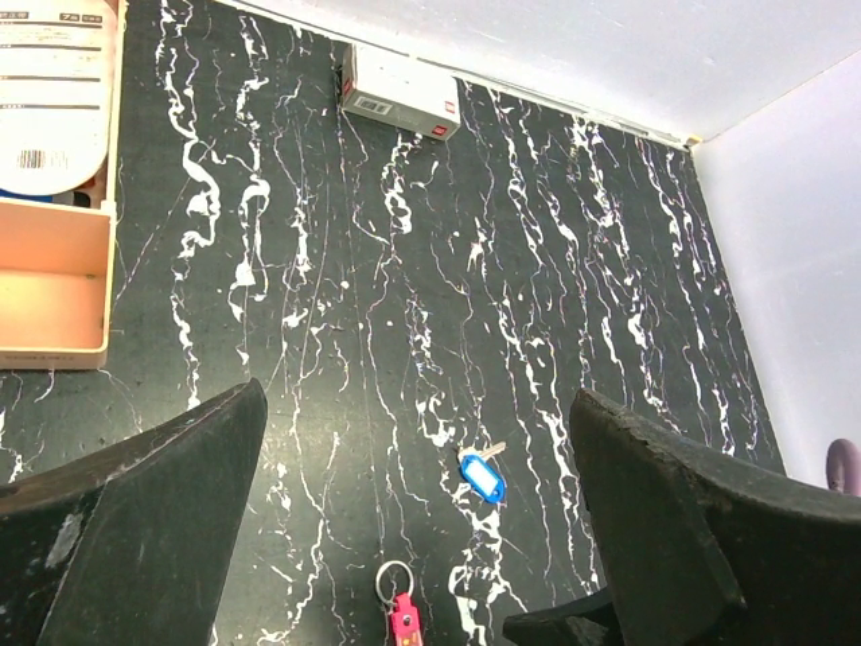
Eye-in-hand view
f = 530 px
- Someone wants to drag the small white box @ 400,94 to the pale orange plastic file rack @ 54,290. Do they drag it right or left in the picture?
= left
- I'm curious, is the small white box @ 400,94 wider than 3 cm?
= yep
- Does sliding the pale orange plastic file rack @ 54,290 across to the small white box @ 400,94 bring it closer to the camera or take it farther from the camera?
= farther
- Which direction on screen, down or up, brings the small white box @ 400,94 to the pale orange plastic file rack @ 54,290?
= down
